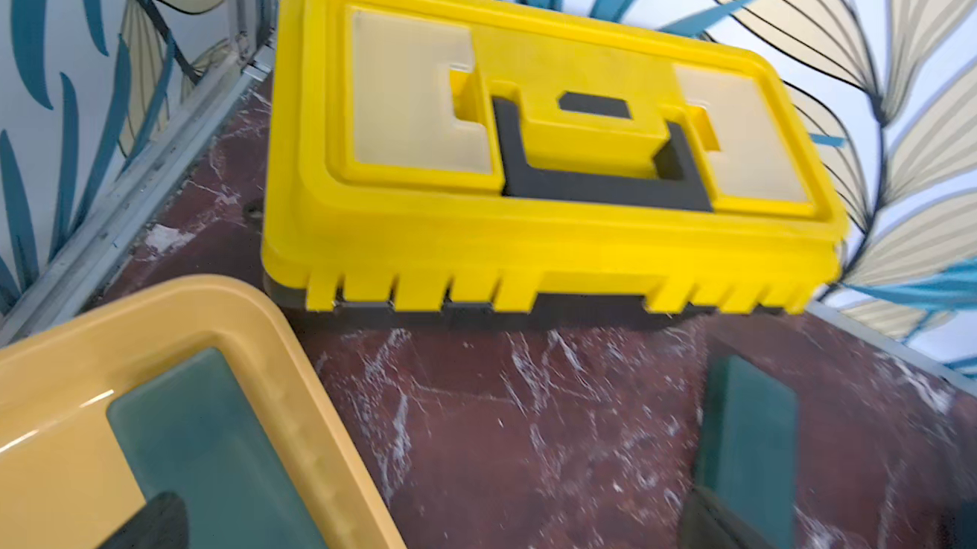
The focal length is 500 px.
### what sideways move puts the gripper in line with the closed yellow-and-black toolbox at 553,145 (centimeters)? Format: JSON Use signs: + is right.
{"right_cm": 6.9}

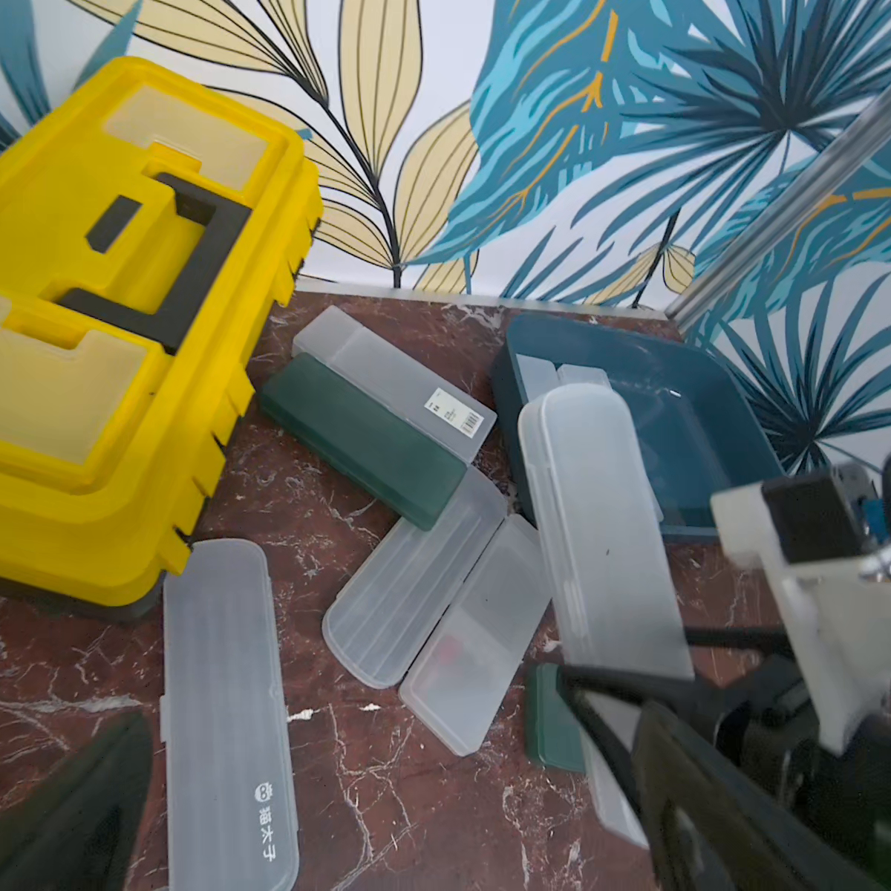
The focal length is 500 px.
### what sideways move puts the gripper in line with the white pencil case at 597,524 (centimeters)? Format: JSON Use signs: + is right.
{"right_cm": 11.0}

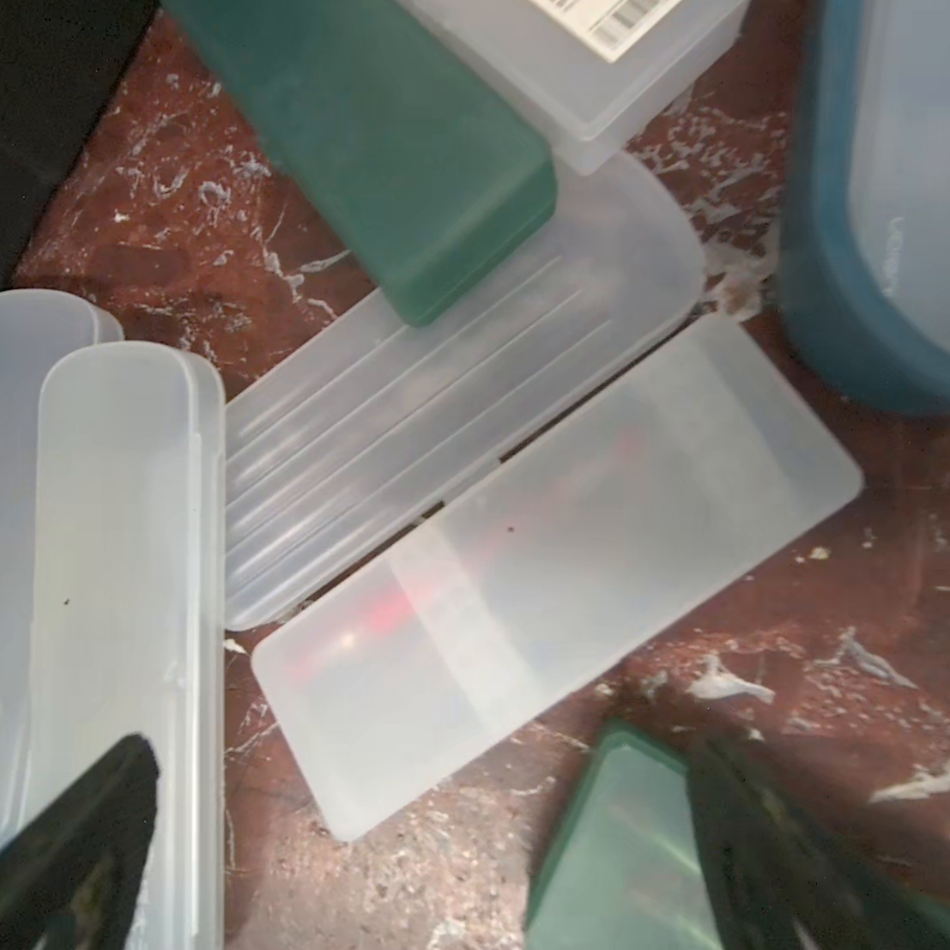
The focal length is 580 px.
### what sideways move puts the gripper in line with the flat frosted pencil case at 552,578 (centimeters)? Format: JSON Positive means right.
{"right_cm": 4.2}

